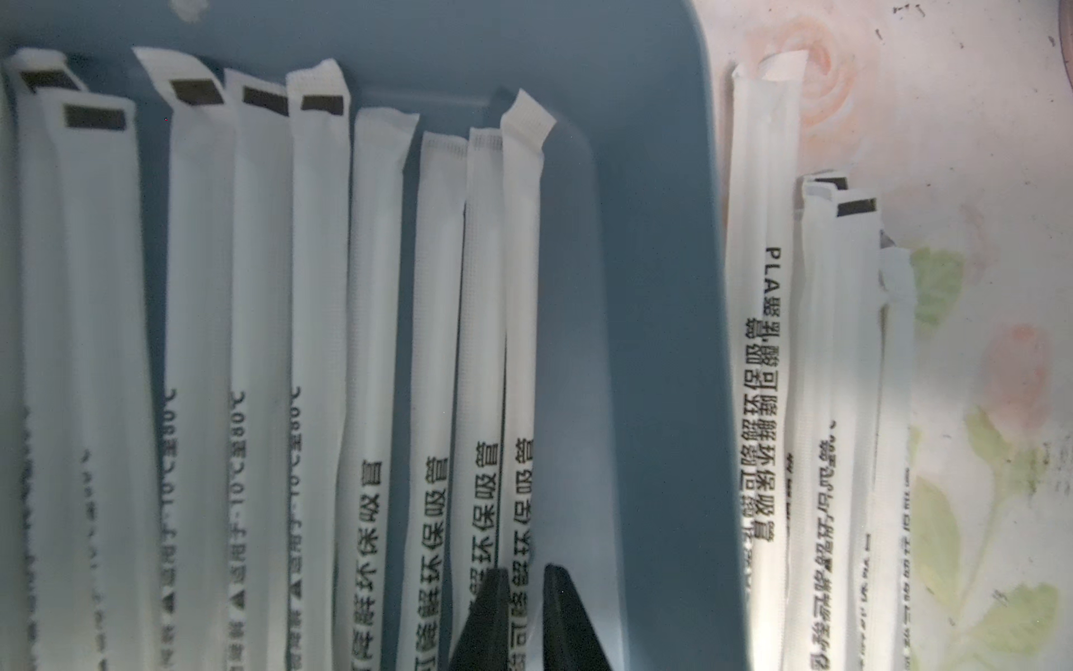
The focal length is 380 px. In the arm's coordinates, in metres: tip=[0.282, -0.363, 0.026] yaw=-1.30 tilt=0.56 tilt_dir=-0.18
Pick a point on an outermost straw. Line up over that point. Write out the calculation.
Outermost straw: pixel (518, 348)
Where the gripper would land: (523, 568)
Offset right in the image ~ -0.001 m
Offset up in the image ~ 0.053 m
Image right, in the arm's axes = (cos(yaw), sin(yaw)) = (cos(-1.30), sin(-1.30)) = (0.267, -0.964)
Image up, in the arm's axes = (-sin(yaw), cos(yaw)) = (0.964, 0.267)
Move = offset right * image right + offset up * image up = -0.001 * (0.267, -0.964) + 0.053 * (0.964, 0.267) = (0.051, 0.015) m
Goal = tip + move = (0.282, -0.363) + (0.051, 0.015) = (0.333, -0.348) m
Length of the move = sqrt(0.051**2 + 0.015**2) = 0.053 m
Lined up to begin with (within 0.02 m)? 0.053 >= 0.02, so no
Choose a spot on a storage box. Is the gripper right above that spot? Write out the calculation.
Storage box: pixel (638, 292)
Where the gripper would land: (523, 568)
Offset right in the image ~ 0.029 m
Offset up in the image ~ 0.066 m
Image right, in the arm's axes = (cos(yaw), sin(yaw)) = (cos(-1.30), sin(-1.30)) = (0.267, -0.964)
Image up, in the arm's axes = (-sin(yaw), cos(yaw)) = (0.964, 0.267)
Move = offset right * image right + offset up * image up = 0.029 * (0.267, -0.964) + 0.066 * (0.964, 0.267) = (0.071, -0.010) m
Goal = tip + move = (0.282, -0.363) + (0.071, -0.010) = (0.353, -0.373) m
Length of the move = sqrt(0.071**2 + (-0.010)**2) = 0.072 m
Lined up (within 0.02 m)? 0.072 >= 0.02, so no
